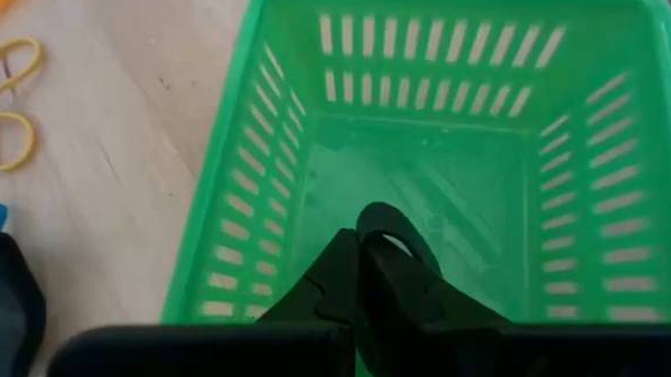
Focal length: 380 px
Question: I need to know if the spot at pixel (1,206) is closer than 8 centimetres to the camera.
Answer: No

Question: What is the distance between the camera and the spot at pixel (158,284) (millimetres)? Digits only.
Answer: 143

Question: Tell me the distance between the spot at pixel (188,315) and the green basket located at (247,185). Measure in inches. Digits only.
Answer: 1.6

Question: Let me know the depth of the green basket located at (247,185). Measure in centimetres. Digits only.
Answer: 11.0

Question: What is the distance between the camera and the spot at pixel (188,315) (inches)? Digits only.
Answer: 3.3

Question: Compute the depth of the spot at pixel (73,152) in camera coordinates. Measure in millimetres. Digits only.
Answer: 164

